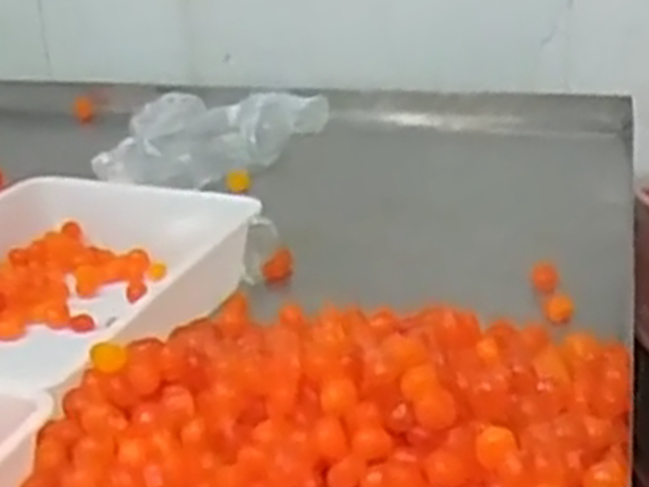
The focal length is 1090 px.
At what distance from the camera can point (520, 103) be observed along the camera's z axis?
5.414 feet

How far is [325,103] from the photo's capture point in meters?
1.638

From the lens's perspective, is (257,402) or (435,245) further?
(435,245)

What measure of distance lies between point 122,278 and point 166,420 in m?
0.425

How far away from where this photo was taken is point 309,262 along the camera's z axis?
1.389m

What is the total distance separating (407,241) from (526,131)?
29.4 cm

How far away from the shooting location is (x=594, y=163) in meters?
1.509

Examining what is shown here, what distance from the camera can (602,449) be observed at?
86.1 centimetres

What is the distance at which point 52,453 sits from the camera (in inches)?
34.05

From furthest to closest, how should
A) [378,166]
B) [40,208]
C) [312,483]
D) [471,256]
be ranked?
[378,166] → [471,256] → [40,208] → [312,483]

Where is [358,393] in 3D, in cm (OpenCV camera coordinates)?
(2.7, 12.0, 86.9)

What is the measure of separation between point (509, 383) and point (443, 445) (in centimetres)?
11.9

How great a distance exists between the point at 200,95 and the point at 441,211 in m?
0.433

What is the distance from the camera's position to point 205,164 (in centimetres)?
150.2

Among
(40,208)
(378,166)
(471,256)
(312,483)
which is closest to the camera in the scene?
(312,483)

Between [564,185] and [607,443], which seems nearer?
[607,443]

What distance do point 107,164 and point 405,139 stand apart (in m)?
0.507

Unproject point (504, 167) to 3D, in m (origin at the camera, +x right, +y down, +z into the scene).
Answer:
(0.260, -0.109, 1.548)

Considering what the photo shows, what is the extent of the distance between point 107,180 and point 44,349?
0.847ft

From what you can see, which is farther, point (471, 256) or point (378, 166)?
point (378, 166)

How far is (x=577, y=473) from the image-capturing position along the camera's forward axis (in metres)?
0.811

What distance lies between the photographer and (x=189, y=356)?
924 millimetres

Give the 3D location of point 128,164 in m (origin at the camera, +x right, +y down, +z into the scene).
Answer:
(-0.230, -0.093, 1.297)
